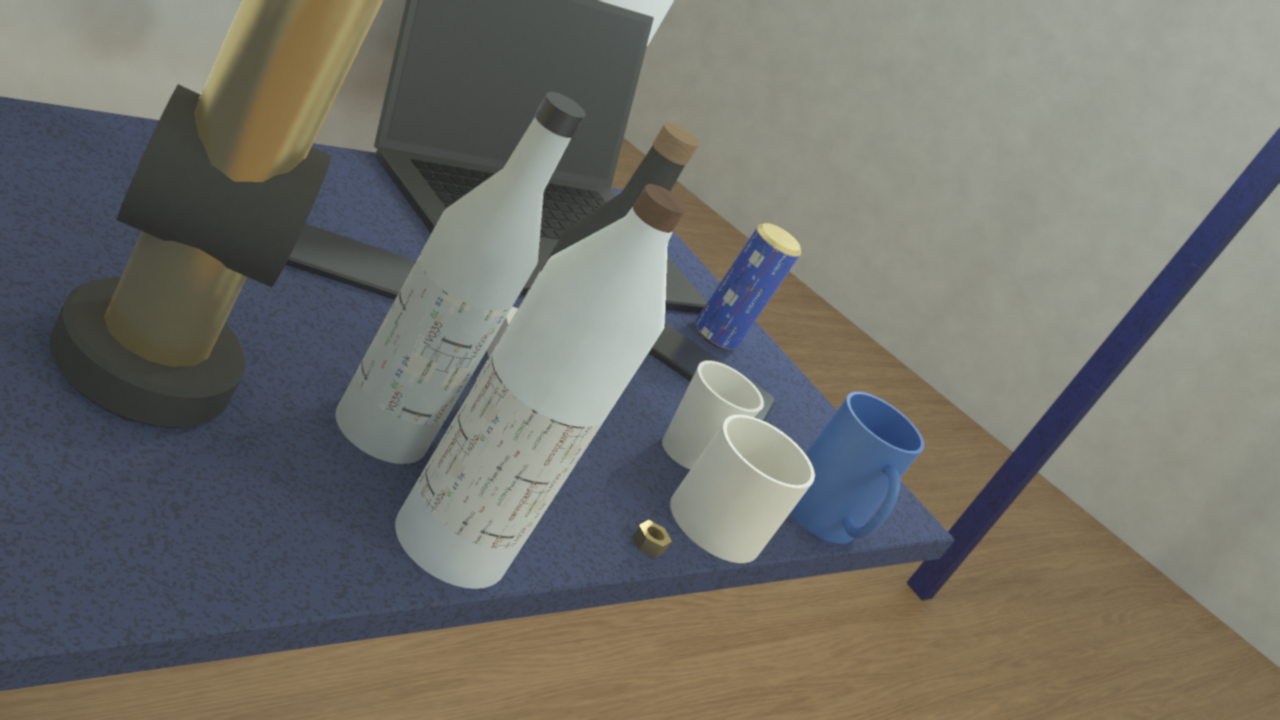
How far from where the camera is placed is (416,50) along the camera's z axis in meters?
1.522

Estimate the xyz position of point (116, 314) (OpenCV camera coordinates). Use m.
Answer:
(-0.352, -0.031, 1.018)

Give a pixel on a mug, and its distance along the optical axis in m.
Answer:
(738, 492), 1.237 m

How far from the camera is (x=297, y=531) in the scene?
3.338 feet

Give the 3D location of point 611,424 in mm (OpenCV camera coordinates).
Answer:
(-25, 58, 1349)

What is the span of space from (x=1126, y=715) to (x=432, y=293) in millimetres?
2554

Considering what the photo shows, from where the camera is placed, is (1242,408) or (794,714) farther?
(1242,408)

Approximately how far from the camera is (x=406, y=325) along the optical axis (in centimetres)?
108.4

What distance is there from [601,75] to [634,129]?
2717 mm

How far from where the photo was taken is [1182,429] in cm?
381.3

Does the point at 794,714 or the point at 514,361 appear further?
the point at 794,714

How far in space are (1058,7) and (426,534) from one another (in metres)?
3.129

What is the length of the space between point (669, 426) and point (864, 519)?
0.199m

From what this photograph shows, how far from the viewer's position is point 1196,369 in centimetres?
377.0

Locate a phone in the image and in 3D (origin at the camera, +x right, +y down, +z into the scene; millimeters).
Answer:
(350, 262), at (-253, -85, 1322)

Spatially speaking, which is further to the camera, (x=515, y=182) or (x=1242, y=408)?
(x=1242, y=408)

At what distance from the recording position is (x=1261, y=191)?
2.668 m

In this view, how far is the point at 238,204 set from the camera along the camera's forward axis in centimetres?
95.6

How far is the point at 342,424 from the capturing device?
3.716 feet
